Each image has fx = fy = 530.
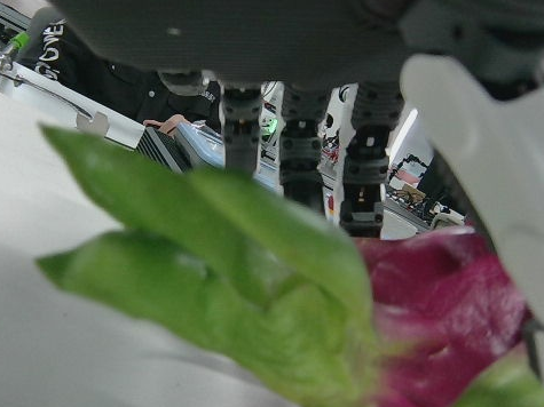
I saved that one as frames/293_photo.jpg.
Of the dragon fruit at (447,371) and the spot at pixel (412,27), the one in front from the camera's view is the spot at pixel (412,27).
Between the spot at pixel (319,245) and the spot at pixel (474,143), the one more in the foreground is the spot at pixel (474,143).
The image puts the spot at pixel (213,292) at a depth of 0.104 m.
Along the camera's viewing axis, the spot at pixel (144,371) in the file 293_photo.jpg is 0.183 m out.
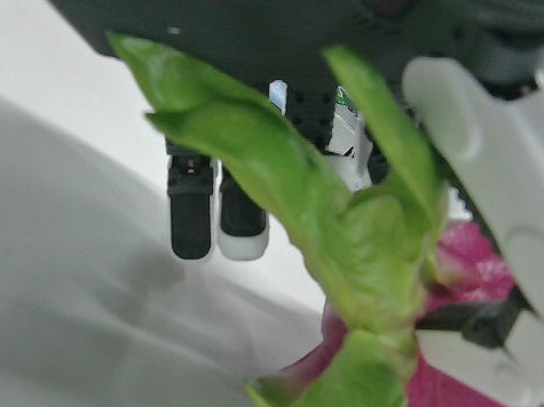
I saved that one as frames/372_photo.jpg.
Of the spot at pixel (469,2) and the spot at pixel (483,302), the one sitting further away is the spot at pixel (483,302).
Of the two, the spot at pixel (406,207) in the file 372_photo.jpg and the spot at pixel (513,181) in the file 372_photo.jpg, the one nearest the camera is the spot at pixel (513,181) in the file 372_photo.jpg.
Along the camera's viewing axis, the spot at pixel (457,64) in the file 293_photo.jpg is 0.077 m out.
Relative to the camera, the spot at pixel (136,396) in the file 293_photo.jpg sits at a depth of 0.167 m.
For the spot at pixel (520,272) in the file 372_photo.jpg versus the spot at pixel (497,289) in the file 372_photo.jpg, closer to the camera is the spot at pixel (520,272) in the file 372_photo.jpg.
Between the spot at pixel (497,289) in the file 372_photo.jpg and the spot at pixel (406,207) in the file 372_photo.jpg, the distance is 0.065 m.
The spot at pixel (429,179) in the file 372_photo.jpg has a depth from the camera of 0.110 m.
